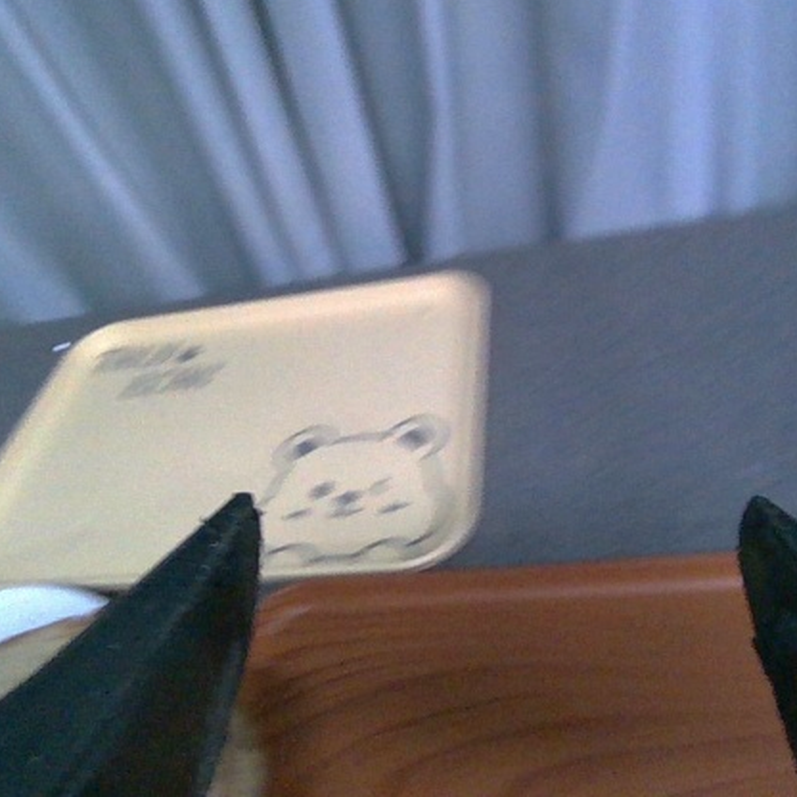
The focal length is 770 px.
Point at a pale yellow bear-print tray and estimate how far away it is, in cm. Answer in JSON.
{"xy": [332, 403], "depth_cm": 51.1}
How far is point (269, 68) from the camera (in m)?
0.489
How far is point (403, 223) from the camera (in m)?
0.556
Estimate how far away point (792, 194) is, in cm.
50.4
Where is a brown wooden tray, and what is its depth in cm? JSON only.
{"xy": [575, 681], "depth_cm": 32.4}
